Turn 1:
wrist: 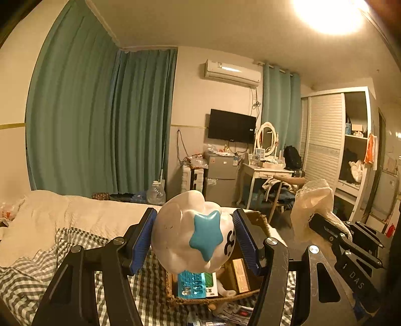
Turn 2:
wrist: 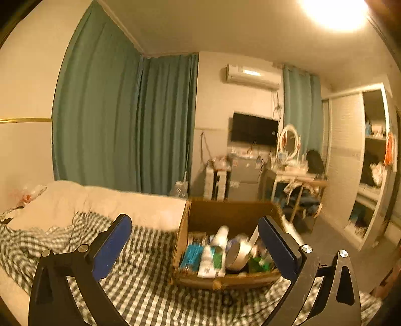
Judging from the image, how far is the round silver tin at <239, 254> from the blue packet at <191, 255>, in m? 0.10 m
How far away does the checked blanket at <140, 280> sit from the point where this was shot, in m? 0.27 m
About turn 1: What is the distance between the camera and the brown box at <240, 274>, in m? 0.32 m
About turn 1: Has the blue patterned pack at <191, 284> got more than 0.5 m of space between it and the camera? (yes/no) no
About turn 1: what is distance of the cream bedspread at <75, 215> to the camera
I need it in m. 0.49 m
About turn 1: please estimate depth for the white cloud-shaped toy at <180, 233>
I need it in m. 0.09 m
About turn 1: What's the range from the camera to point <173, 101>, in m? 1.99 m
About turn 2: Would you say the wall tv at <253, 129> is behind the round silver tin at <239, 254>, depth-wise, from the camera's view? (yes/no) yes
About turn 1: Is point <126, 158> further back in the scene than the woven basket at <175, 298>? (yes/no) yes
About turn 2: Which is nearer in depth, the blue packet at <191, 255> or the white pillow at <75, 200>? the blue packet
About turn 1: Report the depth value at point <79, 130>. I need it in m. 1.18 m
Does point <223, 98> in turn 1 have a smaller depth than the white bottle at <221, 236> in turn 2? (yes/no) no
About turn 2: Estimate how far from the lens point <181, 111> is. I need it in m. 2.10 m
